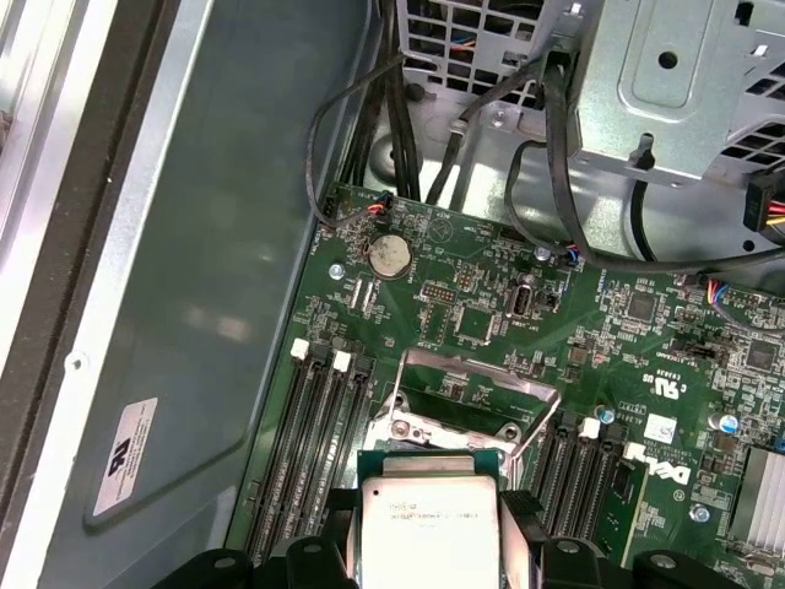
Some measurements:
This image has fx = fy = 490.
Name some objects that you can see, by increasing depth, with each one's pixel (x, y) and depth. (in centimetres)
- black cable: [553, 80]; 17.1 cm
- black cable: [515, 166]; 19.0 cm
- black cable: [530, 69]; 20.5 cm
- black memory slot: [601, 476]; 22.3 cm
- black memory slot: [569, 509]; 22.4 cm
- black memory slot: [566, 444]; 22.5 cm
- black memory slot: [547, 448]; 22.6 cm
- green motherboard: [638, 420]; 22.8 cm
- black cable: [398, 59]; 23.2 cm
- black memory slot: [303, 425]; 23.4 cm
- black memory slot: [264, 497]; 23.5 cm
- black memory slot: [335, 398]; 23.5 cm
- black cable: [639, 189]; 23.8 cm

